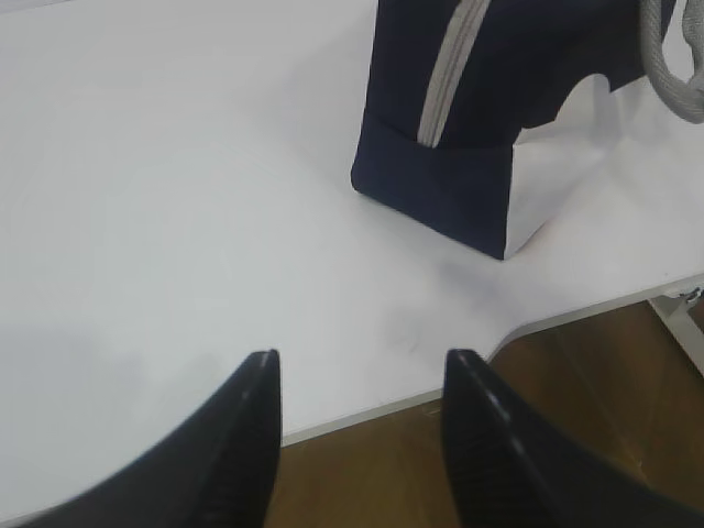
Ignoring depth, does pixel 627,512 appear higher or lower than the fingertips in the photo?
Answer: lower
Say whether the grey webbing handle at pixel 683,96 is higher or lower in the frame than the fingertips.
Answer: higher
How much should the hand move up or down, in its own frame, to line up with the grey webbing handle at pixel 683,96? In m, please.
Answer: 0.040 up
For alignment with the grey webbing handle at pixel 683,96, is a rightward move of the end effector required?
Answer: yep
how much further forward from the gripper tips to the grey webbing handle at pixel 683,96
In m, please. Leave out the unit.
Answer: 0.225
